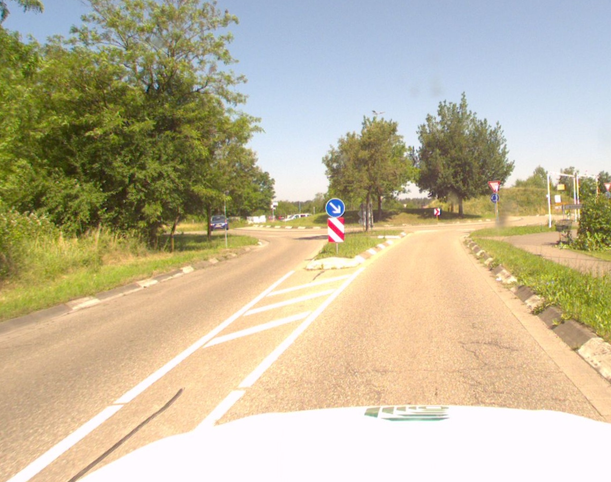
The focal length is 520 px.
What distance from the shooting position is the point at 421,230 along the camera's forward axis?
36.0 m

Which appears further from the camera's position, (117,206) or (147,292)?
(117,206)

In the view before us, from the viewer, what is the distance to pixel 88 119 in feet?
68.8

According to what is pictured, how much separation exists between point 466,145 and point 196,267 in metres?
34.2

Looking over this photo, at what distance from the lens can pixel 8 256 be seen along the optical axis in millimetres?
14191

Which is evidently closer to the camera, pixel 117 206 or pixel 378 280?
pixel 378 280

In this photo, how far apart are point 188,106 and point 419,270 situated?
1517 centimetres

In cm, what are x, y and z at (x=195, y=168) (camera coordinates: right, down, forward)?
(-434, -303, 2270)

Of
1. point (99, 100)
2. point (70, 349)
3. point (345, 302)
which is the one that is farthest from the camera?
point (99, 100)

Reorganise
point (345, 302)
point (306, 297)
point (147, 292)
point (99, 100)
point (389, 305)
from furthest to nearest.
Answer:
point (99, 100), point (147, 292), point (306, 297), point (345, 302), point (389, 305)

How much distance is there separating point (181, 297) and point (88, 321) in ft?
6.89

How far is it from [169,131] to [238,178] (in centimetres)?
836

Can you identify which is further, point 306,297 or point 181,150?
point 181,150

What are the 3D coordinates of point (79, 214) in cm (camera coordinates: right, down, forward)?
(-808, -106, 2118)

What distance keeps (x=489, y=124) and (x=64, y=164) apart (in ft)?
113

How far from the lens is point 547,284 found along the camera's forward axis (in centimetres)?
829

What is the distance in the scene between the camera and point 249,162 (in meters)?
33.3

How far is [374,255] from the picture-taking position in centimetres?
1766

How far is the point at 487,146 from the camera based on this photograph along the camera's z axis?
4535cm

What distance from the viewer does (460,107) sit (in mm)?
47923

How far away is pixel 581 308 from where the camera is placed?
6.14 meters

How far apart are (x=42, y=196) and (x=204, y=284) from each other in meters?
14.0

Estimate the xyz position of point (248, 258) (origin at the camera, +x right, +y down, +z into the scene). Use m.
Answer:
(-1.94, 0.63, 20.51)
